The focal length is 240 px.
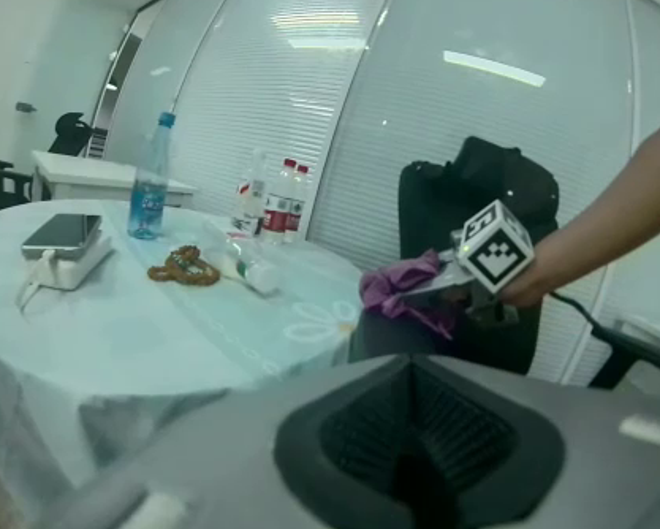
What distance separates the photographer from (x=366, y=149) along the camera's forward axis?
2.616 feet

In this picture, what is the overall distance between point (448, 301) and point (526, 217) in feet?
1.416

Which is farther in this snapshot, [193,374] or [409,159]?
[409,159]

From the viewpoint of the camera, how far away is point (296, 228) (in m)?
0.767

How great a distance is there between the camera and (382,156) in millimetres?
778

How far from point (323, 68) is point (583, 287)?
133.8 centimetres

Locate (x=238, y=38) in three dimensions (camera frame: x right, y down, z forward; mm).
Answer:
(-579, -1170, 984)

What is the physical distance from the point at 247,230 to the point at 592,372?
1336 mm

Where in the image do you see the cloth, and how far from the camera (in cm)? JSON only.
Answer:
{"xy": [394, 292], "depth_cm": 33.3}

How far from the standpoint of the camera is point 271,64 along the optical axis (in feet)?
2.994

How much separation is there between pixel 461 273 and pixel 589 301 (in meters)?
0.804

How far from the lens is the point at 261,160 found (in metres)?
0.623

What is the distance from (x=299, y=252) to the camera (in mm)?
660

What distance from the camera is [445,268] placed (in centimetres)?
31.0

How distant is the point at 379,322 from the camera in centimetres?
30.1

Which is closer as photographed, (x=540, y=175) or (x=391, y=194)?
(x=540, y=175)

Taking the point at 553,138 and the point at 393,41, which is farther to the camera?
the point at 393,41

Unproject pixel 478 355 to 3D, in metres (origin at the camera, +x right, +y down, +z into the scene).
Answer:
(0.377, 0.254, 0.532)
